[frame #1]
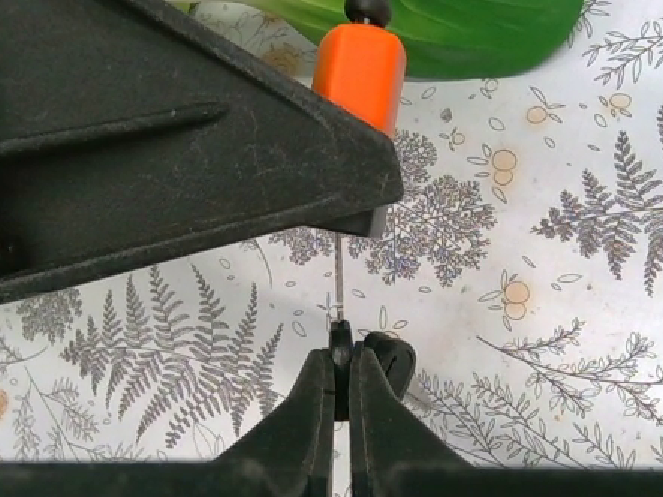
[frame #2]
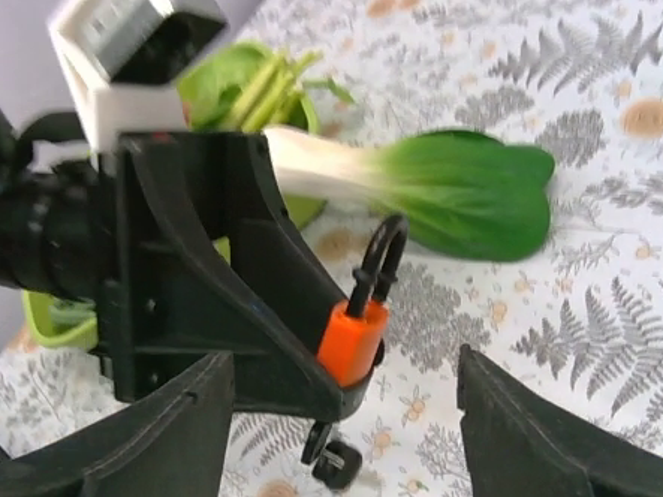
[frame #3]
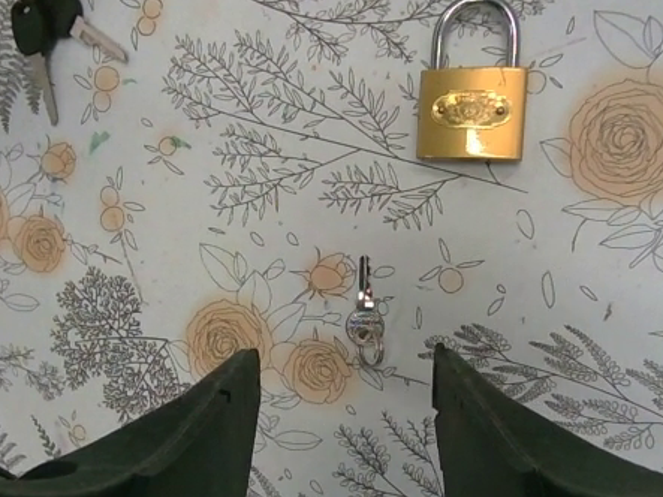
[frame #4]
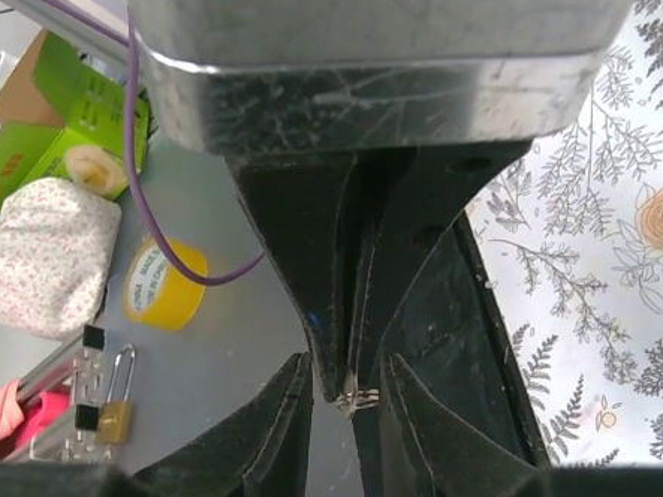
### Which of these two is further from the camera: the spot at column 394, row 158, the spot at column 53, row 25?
the spot at column 53, row 25

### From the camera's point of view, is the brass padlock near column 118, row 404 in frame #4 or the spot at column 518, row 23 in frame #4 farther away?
the brass padlock near column 118, row 404 in frame #4

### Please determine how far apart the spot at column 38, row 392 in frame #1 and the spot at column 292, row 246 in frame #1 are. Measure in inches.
7.7 inches

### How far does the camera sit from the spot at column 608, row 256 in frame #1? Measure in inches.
9.2 inches

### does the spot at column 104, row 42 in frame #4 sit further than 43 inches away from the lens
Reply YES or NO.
NO

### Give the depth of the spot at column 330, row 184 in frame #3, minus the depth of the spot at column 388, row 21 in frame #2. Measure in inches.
-19.3 inches

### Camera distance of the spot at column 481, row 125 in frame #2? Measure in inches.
21.9 inches

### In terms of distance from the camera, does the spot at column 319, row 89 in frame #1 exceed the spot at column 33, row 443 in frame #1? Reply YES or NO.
NO

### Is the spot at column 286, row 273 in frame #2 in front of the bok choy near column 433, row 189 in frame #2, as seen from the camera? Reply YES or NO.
YES

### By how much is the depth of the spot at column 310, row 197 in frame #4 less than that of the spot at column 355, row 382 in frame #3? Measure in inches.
4.5 inches

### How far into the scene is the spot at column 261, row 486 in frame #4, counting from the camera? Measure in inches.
2.8 inches

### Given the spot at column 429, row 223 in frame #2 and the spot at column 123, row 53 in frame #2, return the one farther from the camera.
the spot at column 429, row 223 in frame #2

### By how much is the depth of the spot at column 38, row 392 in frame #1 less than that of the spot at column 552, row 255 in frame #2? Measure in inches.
3.2 inches

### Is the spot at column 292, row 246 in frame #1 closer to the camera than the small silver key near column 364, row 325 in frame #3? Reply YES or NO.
NO

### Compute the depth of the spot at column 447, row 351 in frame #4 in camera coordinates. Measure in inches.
15.2 inches

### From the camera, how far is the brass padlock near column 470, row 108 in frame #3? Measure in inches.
8.0 inches

